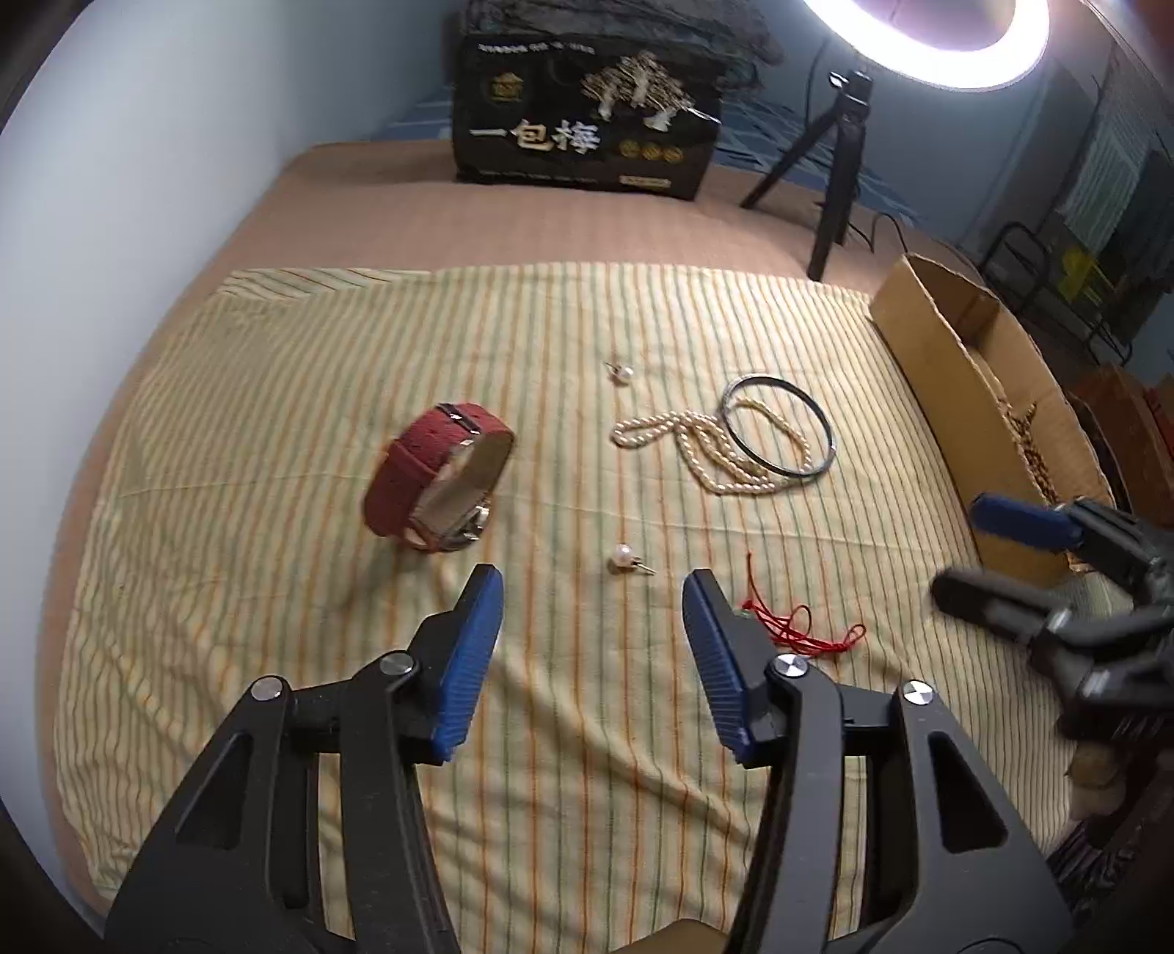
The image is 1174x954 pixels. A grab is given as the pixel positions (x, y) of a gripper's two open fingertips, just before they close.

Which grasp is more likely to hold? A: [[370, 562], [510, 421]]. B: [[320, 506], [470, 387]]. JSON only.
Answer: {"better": "A", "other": "slips"}

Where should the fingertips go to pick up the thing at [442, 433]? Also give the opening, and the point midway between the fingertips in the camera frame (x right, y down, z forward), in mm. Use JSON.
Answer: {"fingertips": [[362, 556], [513, 421]], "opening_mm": 80, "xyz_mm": [-55, 8, 163]}

